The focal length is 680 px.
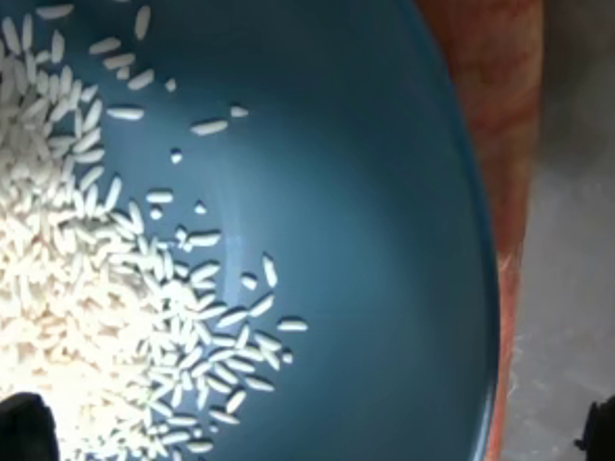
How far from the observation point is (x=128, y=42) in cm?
12.2

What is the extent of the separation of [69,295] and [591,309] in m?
0.110

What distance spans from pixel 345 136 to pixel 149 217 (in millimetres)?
44

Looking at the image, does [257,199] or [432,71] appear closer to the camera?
[432,71]

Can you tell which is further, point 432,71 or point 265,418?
point 265,418

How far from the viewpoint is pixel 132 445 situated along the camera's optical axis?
0.503 ft

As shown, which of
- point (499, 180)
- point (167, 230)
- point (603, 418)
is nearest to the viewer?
point (603, 418)

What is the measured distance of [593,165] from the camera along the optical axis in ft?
0.443

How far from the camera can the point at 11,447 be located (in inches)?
3.56

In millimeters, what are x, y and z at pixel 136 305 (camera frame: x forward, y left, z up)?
(140, 35, -15)

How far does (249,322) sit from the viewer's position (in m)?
0.142

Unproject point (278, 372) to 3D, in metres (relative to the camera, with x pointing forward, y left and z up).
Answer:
(0.144, 0.006, -0.030)

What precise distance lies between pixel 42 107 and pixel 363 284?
68mm

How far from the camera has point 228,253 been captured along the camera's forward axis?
13.7 centimetres

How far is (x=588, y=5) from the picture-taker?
123 millimetres

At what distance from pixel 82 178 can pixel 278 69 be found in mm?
44

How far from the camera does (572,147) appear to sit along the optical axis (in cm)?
13.3

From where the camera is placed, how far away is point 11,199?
130 millimetres

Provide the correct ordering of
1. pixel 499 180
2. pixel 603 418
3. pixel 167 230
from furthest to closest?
pixel 167 230 → pixel 499 180 → pixel 603 418

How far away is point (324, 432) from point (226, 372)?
0.024 metres

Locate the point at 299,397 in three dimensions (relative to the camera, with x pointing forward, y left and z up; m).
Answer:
(0.143, 0.002, -0.035)
